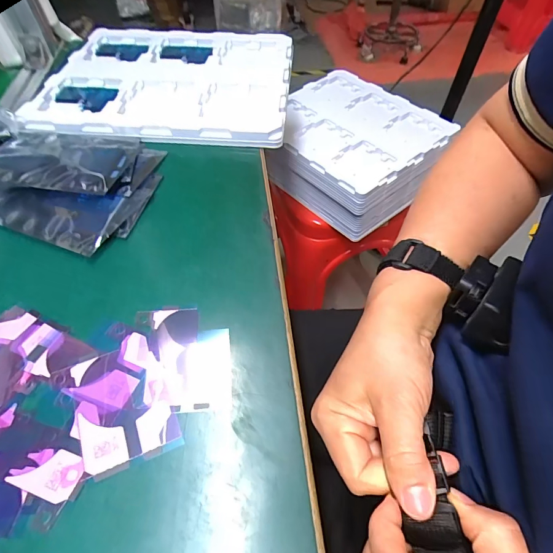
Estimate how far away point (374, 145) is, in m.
0.683
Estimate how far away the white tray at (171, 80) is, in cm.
48.8
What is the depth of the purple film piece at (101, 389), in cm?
24.4
